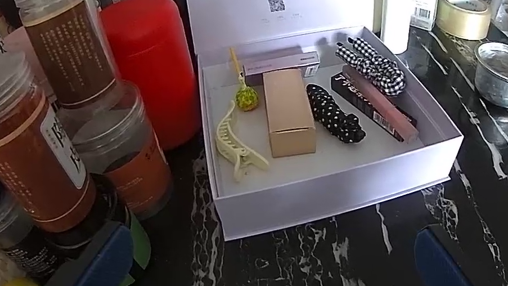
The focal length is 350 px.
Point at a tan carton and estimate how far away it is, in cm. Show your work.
Position in the image: (290, 113)
Endpoints: (267, 115), (310, 110)
Size in pixels = √((310 − 267)² + (115 − 110)²) = 43 px
Physical size ≈ 4.3 cm
Distance = focal length × physical size ÷ size in pixels = 350 × 4.3 ÷ 43 = 35.0 cm
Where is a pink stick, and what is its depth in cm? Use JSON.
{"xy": [380, 102], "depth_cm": 35.2}
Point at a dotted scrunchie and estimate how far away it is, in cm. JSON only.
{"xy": [335, 113], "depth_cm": 34.9}
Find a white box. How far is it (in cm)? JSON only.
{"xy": [329, 189], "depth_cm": 27.1}
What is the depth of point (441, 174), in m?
0.303
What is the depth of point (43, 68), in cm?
21.9
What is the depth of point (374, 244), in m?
0.271
